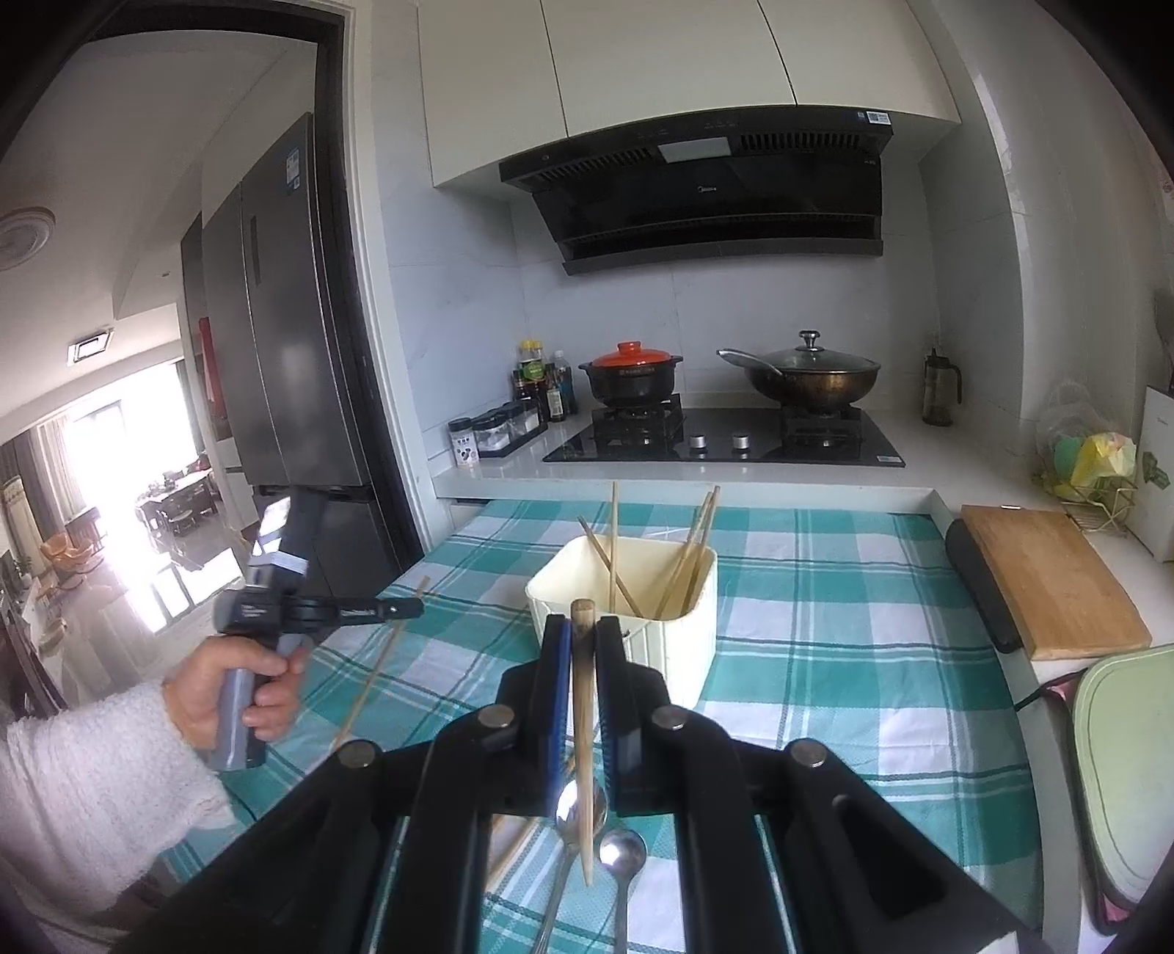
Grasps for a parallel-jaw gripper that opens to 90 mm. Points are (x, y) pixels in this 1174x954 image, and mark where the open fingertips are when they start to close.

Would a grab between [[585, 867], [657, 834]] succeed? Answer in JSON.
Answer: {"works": true}

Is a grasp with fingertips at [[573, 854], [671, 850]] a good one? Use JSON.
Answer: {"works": true}

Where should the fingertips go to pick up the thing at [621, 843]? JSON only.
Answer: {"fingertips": [[585, 860], [658, 844]]}

